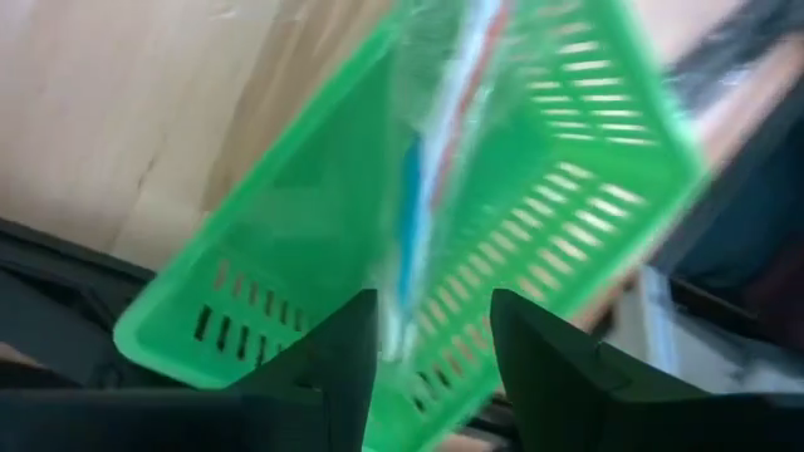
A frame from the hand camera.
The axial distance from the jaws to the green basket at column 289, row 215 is 2 inches.
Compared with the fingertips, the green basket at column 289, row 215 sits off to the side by 2 inches left.
